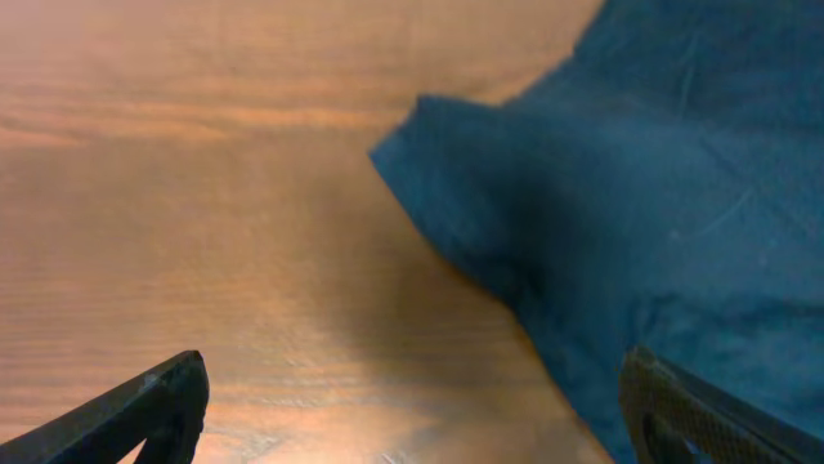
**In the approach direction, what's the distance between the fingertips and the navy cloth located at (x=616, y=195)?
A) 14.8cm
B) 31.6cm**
A

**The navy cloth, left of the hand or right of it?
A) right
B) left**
A

